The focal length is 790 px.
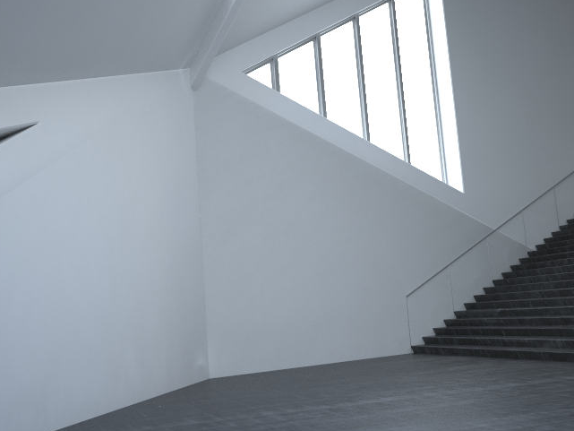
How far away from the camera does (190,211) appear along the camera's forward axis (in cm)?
1475

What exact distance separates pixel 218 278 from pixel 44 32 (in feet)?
23.8

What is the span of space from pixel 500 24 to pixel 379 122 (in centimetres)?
523

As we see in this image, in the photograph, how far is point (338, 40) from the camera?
18.9 m

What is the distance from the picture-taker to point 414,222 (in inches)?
736

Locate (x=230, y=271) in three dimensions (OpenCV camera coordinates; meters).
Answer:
(-1.10, 1.08, 15.55)

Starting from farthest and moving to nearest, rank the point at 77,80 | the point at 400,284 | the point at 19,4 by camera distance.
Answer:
the point at 400,284
the point at 77,80
the point at 19,4

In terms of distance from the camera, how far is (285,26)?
1721cm

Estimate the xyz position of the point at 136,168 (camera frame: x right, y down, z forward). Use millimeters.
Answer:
(-2346, -740, 12319)

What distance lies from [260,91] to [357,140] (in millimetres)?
2747

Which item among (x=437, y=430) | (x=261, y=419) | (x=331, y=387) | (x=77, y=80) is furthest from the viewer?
(x=331, y=387)

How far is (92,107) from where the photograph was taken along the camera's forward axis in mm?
11106

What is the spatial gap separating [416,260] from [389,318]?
5.33 ft

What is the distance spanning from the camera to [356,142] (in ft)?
59.0

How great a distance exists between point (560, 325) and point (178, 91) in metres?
8.35

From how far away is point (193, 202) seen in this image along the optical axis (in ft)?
49.3

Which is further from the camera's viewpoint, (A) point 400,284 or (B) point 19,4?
(A) point 400,284

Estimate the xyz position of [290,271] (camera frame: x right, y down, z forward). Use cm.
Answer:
(7, 114, 1640)

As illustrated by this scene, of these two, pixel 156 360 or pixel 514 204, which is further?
pixel 514 204

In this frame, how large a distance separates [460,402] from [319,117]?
9403 mm

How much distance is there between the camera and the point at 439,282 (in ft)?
62.0

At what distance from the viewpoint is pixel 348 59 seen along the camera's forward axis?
19.0 meters
